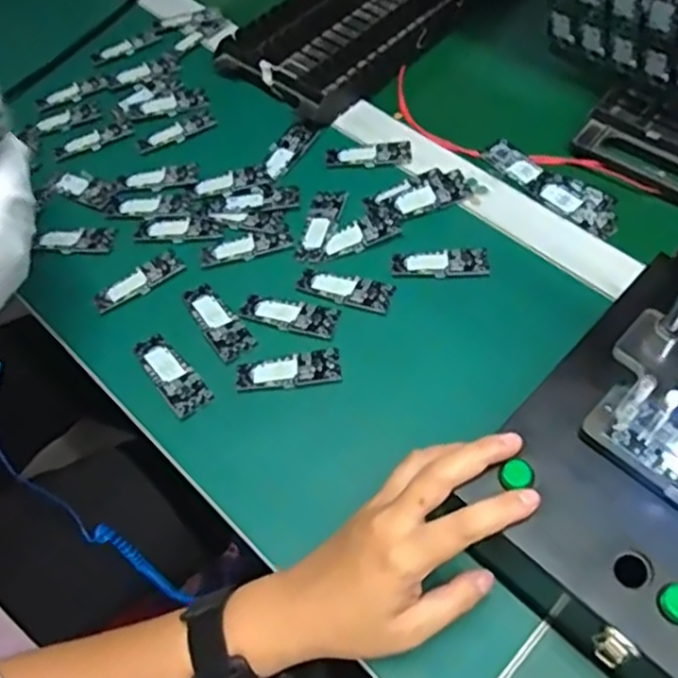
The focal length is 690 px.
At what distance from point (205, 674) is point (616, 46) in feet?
1.820

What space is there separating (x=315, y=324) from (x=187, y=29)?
414mm

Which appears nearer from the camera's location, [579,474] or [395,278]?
[579,474]

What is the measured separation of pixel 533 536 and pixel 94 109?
0.574 metres

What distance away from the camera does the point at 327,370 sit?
1.612ft

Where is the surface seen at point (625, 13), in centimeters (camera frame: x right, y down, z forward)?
(21.9, -24.9, 52.1)

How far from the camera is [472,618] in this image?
1.330ft

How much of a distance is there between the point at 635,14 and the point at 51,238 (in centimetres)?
49.8

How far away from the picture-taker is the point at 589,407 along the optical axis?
14.69 inches

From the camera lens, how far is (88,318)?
1.765 ft

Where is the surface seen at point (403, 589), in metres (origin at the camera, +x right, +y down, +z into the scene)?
(0.033, 0.126, 0.350)

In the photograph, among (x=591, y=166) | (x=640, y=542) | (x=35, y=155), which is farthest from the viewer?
(x=35, y=155)

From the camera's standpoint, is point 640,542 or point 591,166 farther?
point 591,166

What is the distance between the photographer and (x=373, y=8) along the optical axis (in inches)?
29.38

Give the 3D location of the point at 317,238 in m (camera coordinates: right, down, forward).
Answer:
(-0.017, -0.081, 0.560)

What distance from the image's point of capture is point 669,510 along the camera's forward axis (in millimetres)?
346

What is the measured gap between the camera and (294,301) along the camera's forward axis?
0.527 meters

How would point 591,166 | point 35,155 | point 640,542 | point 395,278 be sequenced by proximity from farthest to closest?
point 35,155 > point 591,166 > point 395,278 > point 640,542

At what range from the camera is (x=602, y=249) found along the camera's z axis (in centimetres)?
53.7

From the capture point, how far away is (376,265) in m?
0.537

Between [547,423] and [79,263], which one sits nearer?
[547,423]

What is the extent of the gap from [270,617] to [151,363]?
0.700 feet

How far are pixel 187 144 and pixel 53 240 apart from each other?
14.9 cm
